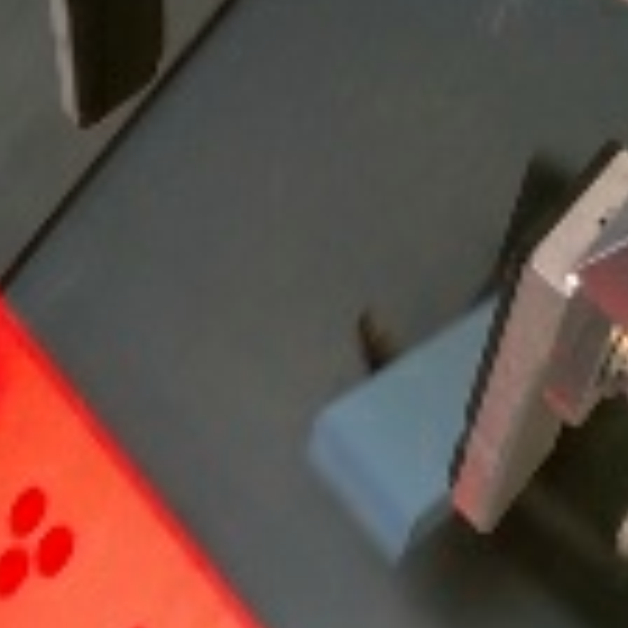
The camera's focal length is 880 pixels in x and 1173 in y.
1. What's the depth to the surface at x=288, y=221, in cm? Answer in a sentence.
From the viewpoint of this photo, the surface at x=288, y=221 is 44.4 cm away.
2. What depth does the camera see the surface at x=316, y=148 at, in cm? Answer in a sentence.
The camera sees the surface at x=316, y=148 at a depth of 45.8 cm.
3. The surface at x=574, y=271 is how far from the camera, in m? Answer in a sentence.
The surface at x=574, y=271 appears at a camera distance of 0.104 m.
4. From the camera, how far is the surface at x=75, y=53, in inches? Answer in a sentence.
The range from the camera to the surface at x=75, y=53 is 6.3 in.
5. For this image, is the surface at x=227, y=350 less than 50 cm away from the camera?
yes
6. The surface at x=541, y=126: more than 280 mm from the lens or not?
yes
